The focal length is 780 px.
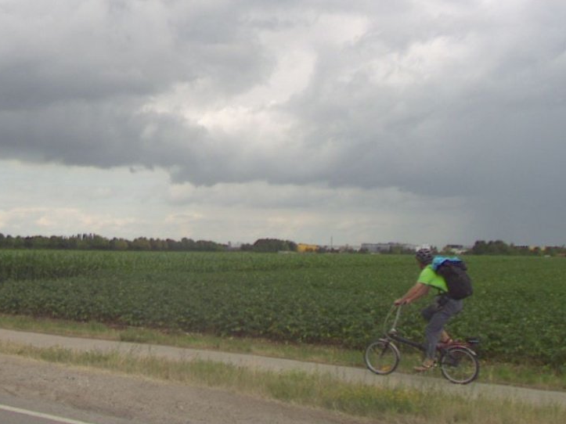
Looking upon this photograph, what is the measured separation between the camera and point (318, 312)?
1500cm

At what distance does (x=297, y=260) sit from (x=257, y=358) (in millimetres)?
45266

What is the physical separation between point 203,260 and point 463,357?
109ft

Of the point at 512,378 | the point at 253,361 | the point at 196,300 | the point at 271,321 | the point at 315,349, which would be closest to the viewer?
the point at 512,378

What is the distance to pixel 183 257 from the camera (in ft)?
142

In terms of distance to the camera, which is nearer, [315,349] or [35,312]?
[315,349]

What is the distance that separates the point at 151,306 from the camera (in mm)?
16650

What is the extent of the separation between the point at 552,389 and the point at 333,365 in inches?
115

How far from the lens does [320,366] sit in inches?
482

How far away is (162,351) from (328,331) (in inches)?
118

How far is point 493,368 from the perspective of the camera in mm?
10989

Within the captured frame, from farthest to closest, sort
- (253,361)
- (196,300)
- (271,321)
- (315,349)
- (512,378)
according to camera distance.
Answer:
(196,300), (271,321), (315,349), (253,361), (512,378)

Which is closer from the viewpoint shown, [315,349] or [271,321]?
[315,349]

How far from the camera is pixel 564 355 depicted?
12346 millimetres

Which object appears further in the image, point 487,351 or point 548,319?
point 548,319

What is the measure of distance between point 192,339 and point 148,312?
1.99 metres

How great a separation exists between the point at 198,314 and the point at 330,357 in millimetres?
3330

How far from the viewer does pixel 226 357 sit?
12.7 meters

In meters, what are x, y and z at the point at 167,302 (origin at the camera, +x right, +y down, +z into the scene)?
(-2.53, 1.93, 17.10)

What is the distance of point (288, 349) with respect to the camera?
13541 mm

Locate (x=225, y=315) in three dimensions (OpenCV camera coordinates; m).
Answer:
(-1.12, 1.94, 15.19)

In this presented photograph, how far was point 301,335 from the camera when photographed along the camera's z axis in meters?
14.3

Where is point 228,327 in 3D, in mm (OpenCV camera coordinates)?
(-1052, 2106, 14851)
